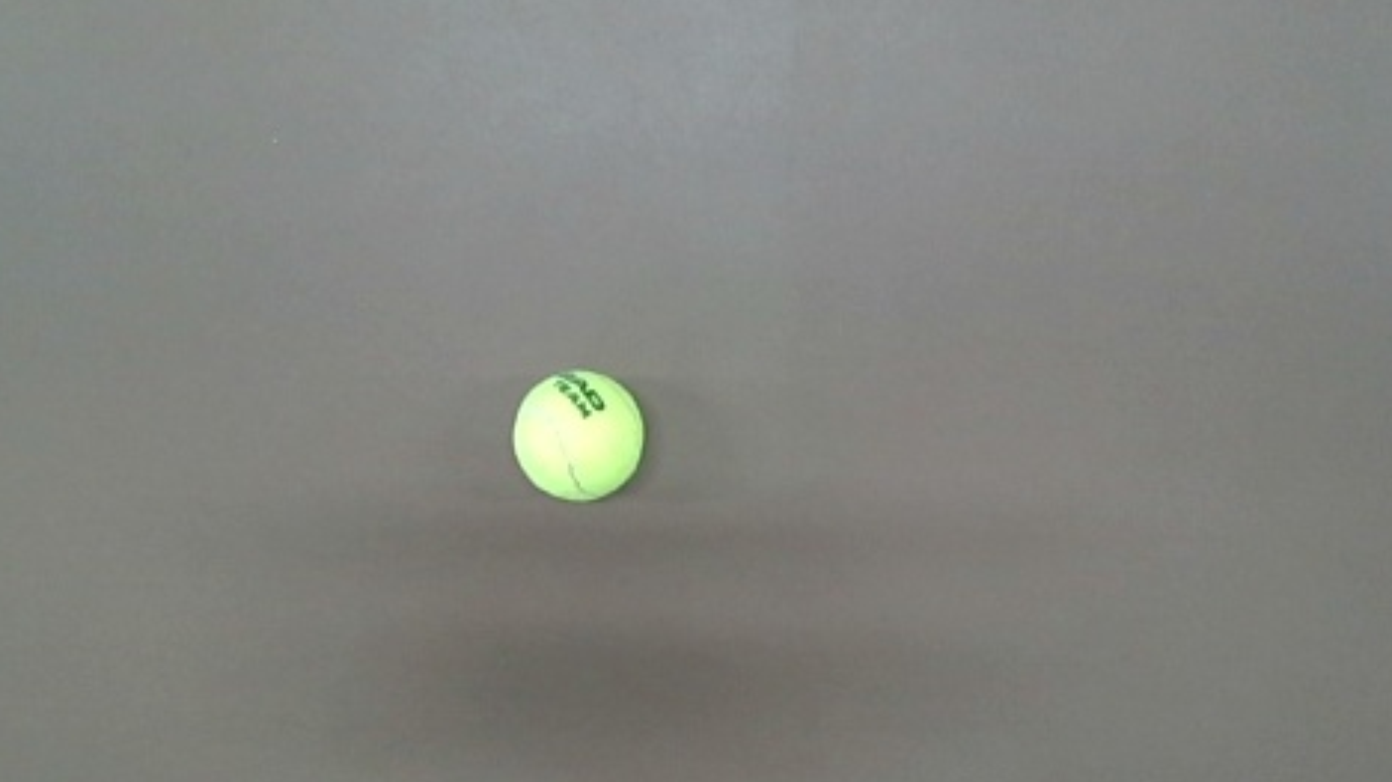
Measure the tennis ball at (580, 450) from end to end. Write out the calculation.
Real size ~ 6.4 cm
Endpoints: (580, 373), (580, 501)
Size in pixels = 501 - 373 = 128 px
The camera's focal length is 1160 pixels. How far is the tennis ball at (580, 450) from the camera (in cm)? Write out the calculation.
Distance = focal length * real size / size in pixels = 1160 * 6.4 / 128 = 58.0 cm
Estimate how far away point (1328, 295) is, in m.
0.607
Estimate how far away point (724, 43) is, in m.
0.592
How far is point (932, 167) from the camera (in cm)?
60.0
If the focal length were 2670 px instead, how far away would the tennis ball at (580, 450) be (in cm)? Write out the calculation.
Distance = focal length * real size / size in pixels = 2670 * 6.4 / 128 = 133.5 cm
